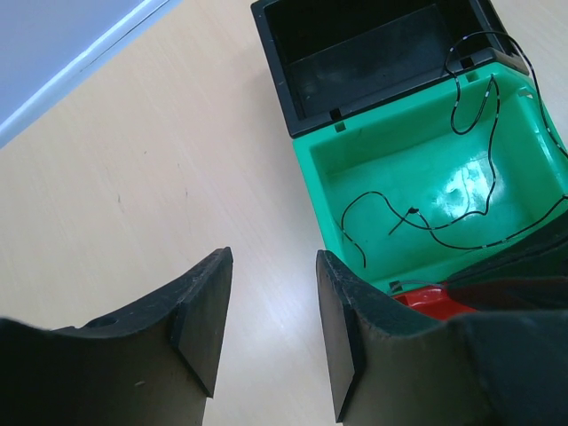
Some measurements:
<question>Does the part of the green plastic bin @ <399, 150> lie within pixel columns 0 to width / 2?</question>
<answer>No.</answer>
<question>To protect a centred gripper from the green plastic bin @ <399, 150>, on which side should a bumper pad go, right or left?</question>
<answer>Right.</answer>
